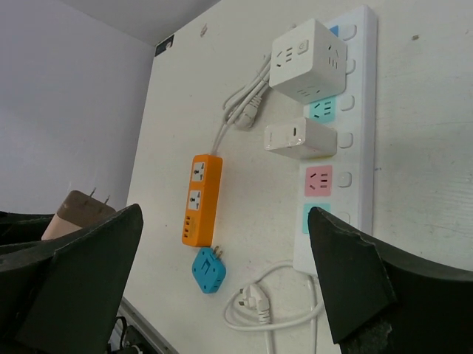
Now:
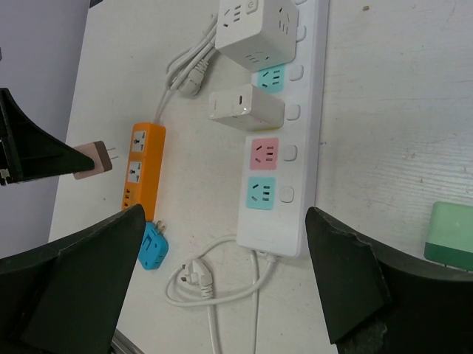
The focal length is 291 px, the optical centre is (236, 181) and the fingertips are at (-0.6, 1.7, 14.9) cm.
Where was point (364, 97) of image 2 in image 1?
[419, 122]
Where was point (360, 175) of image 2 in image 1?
[419, 200]
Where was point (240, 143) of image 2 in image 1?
[294, 171]
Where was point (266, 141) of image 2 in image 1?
[320, 168]
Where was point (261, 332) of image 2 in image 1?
out of view
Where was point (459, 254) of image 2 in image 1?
out of view
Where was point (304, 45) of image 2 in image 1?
[354, 77]
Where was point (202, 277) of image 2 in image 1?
[259, 302]
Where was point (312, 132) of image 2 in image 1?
[366, 158]
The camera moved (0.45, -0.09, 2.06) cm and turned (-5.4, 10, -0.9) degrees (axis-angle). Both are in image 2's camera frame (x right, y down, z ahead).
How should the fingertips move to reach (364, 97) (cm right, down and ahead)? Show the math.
In image 1: (419, 122)
Lens distortion: small
Corrected for the turn = (419, 122) rotated by (5.4, -10, 0.9) degrees = (359, 102)
Parallax in x = 359 − 364 = -5 px, too small to triangulate
Estimated depth ≈ 27.9 cm
Right of the camera = (x − centre x) × depth / focal length = (364 − 236) × 27.9 / 291 = 12.3 cm
Down from the camera = (y − centre y) × depth / focal length = (97 − 181) × 27.9 / 291 = -8.1 cm
Offset = (right, down, depth) − fingertips = (12.3, -8.1, 27.9) − (-0.6, 1.7, 14.9) = (12.9, -9.8, 13.0) cm
Would closing now pinch that exact spot? no
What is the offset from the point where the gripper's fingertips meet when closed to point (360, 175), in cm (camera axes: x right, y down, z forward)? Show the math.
In image 1: (419, 200)
Lens distortion: small
Corrected for the turn = (419, 200) rotated by (5.4, -10, 0.9) degrees = (354, 174)
Parallax in x = 354 − 360 = -6 px, too small to triangulate
Estimated depth ≈ 27.4 cm
Right of the camera = (x − centre x) × depth / focal length = (360 − 236) × 27.4 / 291 = 11.7 cm
Down from the camera = (y − centre y) × depth / focal length = (175 − 181) × 27.4 / 291 = -0.6 cm
Offset = (right, down, depth) − fingertips = (11.7, -0.6, 27.4) − (-0.6, 1.7, 14.9) = (12.3, -2.3, 12.5) cm
Would closing now pinch that exact spot? no
